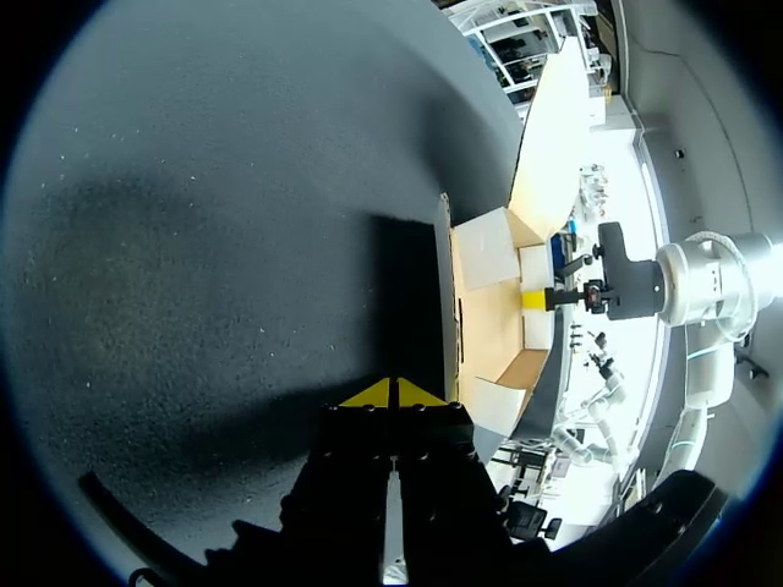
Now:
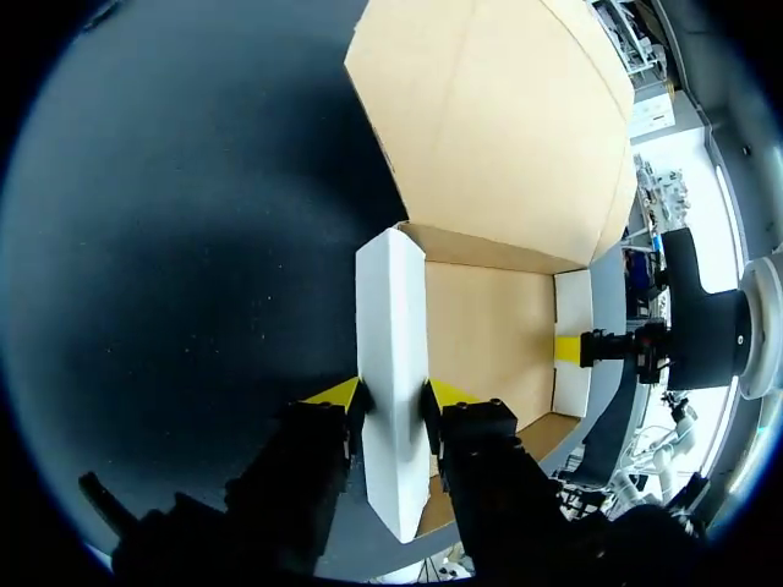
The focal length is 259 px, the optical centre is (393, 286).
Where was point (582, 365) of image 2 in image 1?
[547, 309]
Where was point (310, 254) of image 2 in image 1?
[431, 224]
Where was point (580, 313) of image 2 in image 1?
[540, 275]
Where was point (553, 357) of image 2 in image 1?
[521, 308]
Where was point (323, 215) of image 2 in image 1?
[433, 196]
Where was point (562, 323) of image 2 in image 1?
[526, 282]
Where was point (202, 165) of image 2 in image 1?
[355, 130]
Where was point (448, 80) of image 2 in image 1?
[541, 141]
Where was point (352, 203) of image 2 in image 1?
[443, 190]
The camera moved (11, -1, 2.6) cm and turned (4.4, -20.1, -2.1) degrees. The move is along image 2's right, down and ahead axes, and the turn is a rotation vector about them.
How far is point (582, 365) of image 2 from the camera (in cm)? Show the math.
Same point in image 1: (547, 309)
Lens distortion: too large to triangulate
Estimated depth: about 15.7 cm
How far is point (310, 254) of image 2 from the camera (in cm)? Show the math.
Same point in image 1: (431, 224)
Lens distortion: small
Without the rotation = (431, 224) rotated by (-4.4, 20.1, 2.1) degrees = (534, 242)
Disparity in x = 534 - 310 = 224 px
Pixels from centre = 534 - 393 = 141 px
Depth = (focal length * move right - pixels from centre * move ahead) / disparity = (259 * 11 - 141 * 2.6) / 224 = (2849 - 366.6) / 224 = 2482.4 / 224 = 11.1 cm
